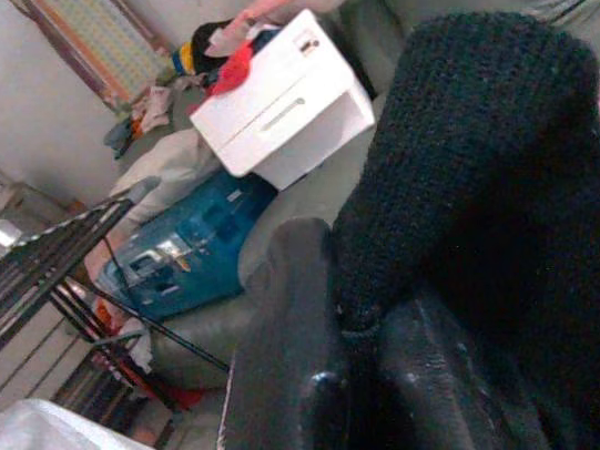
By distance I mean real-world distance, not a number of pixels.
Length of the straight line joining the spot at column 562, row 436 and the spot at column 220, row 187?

About 1017 mm.

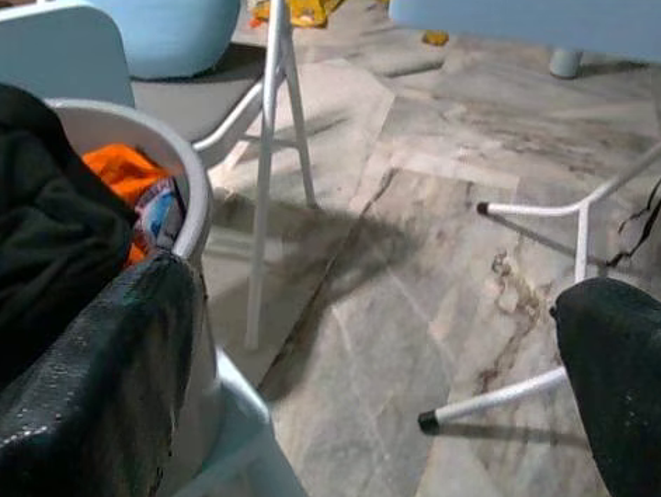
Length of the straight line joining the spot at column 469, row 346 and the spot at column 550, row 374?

About 196 mm.

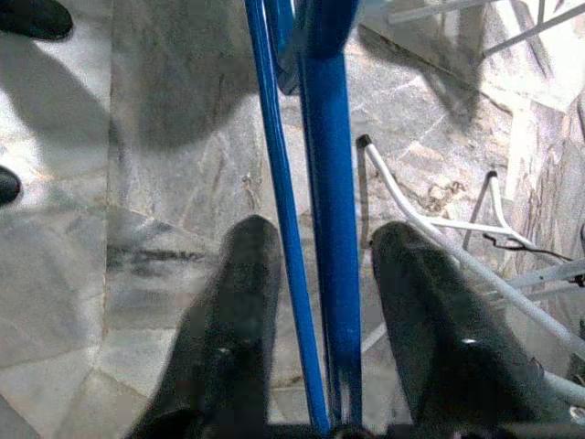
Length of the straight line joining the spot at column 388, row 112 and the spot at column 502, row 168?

About 504 mm.

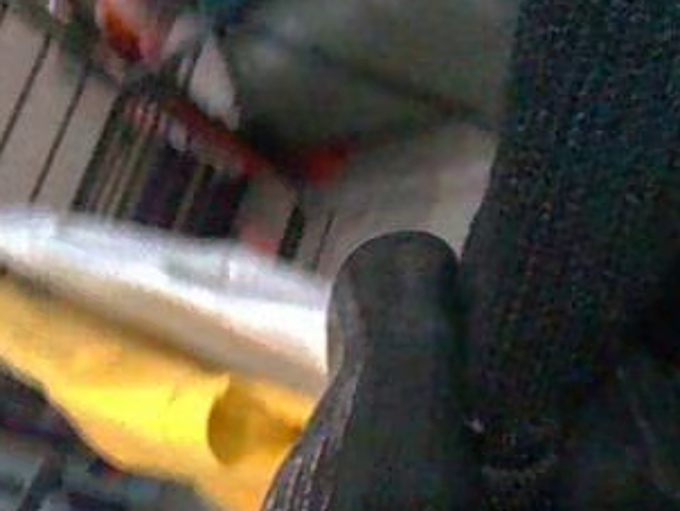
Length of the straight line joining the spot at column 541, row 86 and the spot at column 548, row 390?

About 22 mm.

